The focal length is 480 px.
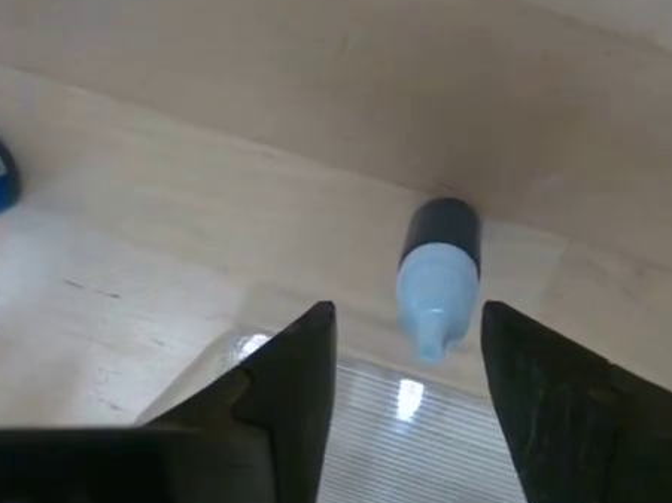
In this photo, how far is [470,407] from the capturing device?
0.510 feet

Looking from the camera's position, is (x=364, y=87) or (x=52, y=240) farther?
(x=52, y=240)

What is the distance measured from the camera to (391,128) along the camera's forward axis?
0.385ft

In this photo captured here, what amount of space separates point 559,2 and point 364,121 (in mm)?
49

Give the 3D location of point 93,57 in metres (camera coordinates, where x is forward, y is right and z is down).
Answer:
(0.132, -0.064, -0.052)

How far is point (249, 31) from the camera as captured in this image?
116 mm

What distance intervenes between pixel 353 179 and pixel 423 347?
0.172 feet

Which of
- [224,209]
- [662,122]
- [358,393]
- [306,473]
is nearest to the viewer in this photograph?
[306,473]

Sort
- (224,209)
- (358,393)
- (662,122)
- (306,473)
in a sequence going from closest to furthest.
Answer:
(306,473) → (662,122) → (224,209) → (358,393)

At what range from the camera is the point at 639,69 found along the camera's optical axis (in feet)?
0.311

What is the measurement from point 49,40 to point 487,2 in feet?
0.373

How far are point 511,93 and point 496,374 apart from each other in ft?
0.202

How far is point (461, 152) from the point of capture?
11.5cm

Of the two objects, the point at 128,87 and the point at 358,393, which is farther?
the point at 358,393

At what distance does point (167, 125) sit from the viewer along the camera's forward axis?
13.5 centimetres

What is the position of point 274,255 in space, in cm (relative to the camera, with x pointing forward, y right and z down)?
(14.7, -1.8, 0.1)

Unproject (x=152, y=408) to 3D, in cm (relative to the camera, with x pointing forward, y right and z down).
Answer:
(20.5, -7.5, 6.5)

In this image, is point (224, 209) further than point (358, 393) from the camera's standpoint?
No

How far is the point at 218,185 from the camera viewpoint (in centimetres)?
14.0

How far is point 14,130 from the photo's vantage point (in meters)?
0.152

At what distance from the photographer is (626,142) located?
4.04 inches

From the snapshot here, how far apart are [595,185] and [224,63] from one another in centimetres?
9.5

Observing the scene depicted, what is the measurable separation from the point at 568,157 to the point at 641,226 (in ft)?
0.085
